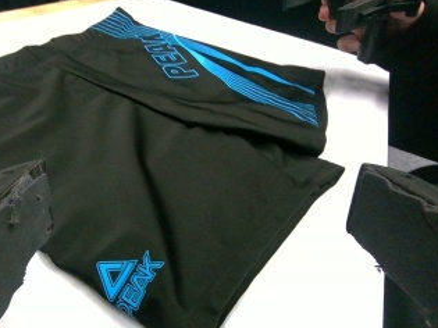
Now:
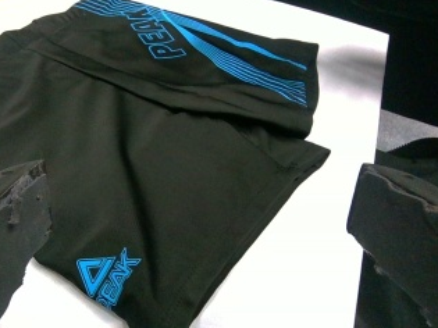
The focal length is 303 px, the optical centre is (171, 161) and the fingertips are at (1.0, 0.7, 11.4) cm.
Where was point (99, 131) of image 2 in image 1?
[116, 140]
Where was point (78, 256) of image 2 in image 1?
[98, 258]
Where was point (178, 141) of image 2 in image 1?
[195, 153]
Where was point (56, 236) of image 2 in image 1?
[74, 239]
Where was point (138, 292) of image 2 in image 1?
[161, 296]
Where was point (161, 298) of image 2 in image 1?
[185, 303]
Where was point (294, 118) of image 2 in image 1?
[307, 136]
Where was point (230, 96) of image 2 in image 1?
[243, 113]
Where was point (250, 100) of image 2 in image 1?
[264, 118]
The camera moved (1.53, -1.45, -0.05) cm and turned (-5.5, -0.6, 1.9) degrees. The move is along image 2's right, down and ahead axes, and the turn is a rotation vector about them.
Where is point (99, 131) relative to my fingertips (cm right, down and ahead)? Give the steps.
In image 1: (116, 140)
Lens distortion: small
With the camera's turn undone = (116, 140) rotated by (5.5, 0.6, -1.9) degrees = (118, 112)
Shift in x = 118 - 99 = 19 px
Pixels from centre = 118 - 171 = -53 px
Depth = (focal length × move right - pixels from centre × move ahead) / shift = (303 × 1.53 - (-53) × (-0.05)) / 19 = (463.59 - 2.65) / 19 = 460.94 / 19 = 24.3 cm
Right of the camera = (x - centre x) × depth / focal length = (99 - 171) × 24.3 / 303 = -5.8 cm
Down from the camera = (y - centre y) × depth / focal length = (131 - 161) × 24.3 / 303 = -2.4 cm
Offset = (right, down, depth) - fingertips = (-5.8, -2.4, 24.3) - (1.0, 0.7, 11.4) = (-6.8, -3.1, 12.9) cm
If I closed now, would that point be between the fingertips? no
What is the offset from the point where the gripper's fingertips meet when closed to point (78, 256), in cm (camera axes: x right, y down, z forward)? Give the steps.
In image 1: (98, 258)
Lens distortion: small
With the camera's turn undone = (98, 258) rotated by (5.5, 0.6, -1.9) degrees = (106, 229)
Shift in x = 106 - 78 = 28 px
Pixels from centre = 106 - 171 = -65 px
Depth = (focal length × move right - pixels from centre × move ahead) / shift = (303 × 1.53 - (-65) × (-0.05)) / 28 = (463.59 - 3.25) / 28 = 460.34 / 28 = 16.4 cm
Right of the camera = (x - centre x) × depth / focal length = (78 - 171) × 16.4 / 303 = -5.0 cm
Down from the camera = (y - centre y) × depth / focal length = (256 - 161) × 16.4 / 303 = 5.1 cm
Offset = (right, down, depth) - fingertips = (-5.0, 5.1, 16.4) - (1.0, 0.7, 11.4) = (-6.0, 4.4, 5.0) cm
If I closed now, would that point be between the fingertips? no
